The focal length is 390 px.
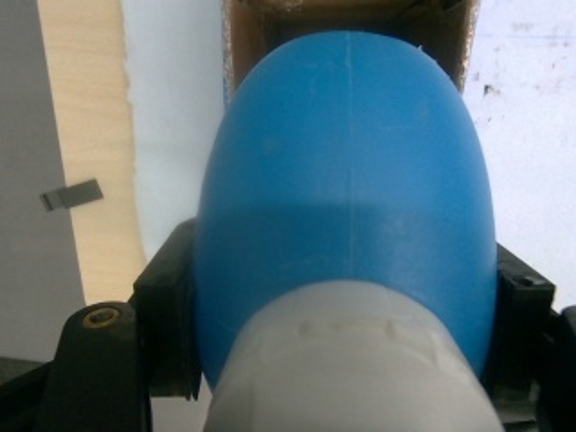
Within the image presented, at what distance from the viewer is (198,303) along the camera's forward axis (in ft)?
0.256

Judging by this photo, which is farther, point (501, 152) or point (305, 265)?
point (501, 152)

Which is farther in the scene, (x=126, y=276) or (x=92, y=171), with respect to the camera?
(x=126, y=276)

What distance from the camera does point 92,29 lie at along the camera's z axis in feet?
1.113

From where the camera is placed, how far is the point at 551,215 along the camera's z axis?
35.1 cm

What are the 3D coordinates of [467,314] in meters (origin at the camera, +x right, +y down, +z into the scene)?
(0.033, 0.018, 0.072)

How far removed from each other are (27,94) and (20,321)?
707mm

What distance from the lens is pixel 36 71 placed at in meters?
0.971

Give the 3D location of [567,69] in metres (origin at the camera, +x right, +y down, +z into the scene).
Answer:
(0.224, -0.118, 0.313)

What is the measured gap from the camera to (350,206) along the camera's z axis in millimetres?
68

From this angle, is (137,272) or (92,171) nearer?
(92,171)

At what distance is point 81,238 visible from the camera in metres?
0.412

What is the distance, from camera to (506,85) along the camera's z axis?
320 mm

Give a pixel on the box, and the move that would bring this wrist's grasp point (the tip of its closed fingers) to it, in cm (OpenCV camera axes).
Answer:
(249,27), offset (-2.8, -10.3, 8.5)

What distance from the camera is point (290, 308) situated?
6.3cm

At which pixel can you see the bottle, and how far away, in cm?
[346,171], 6.9 cm

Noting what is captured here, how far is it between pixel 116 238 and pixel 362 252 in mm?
391

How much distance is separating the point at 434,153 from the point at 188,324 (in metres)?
0.058

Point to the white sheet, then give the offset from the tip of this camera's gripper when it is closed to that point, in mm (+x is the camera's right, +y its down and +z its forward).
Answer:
(569, 146), offset (231, -66, 218)
